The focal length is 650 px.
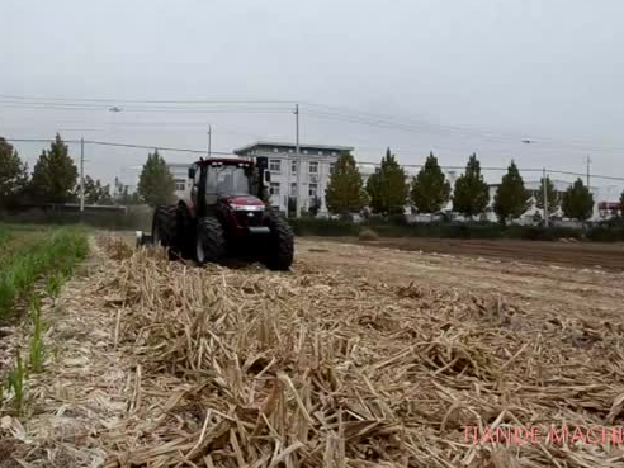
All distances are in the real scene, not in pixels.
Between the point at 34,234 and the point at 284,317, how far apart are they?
2498 centimetres

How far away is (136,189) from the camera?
58.6 metres

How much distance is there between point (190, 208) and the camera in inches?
488

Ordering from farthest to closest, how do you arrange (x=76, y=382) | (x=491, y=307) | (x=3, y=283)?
(x=491, y=307) → (x=3, y=283) → (x=76, y=382)

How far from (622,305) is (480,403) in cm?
622

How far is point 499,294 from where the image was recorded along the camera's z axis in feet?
28.9

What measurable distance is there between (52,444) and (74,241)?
1382 centimetres

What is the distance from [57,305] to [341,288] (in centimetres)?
365

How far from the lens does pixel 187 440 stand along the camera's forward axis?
2.99m

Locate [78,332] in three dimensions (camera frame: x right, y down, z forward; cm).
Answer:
(-190, 80, 516)

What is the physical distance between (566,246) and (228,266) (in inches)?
1111

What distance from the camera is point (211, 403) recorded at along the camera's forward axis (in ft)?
11.2

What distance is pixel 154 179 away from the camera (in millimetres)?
54176

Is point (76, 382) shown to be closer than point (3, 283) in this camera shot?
Yes

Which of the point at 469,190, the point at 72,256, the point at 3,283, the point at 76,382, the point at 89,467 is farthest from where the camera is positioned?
the point at 469,190

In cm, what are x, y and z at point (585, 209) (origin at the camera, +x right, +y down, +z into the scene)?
(2813, -250, 6920)

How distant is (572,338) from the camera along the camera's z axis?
6090 millimetres

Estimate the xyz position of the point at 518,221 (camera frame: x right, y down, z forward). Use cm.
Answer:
(2124, -132, 6886)

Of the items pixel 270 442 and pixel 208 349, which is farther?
pixel 208 349

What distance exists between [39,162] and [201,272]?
46416mm

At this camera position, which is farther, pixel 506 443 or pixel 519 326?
pixel 519 326

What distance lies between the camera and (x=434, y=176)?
58942mm

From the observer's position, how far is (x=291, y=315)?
592 cm
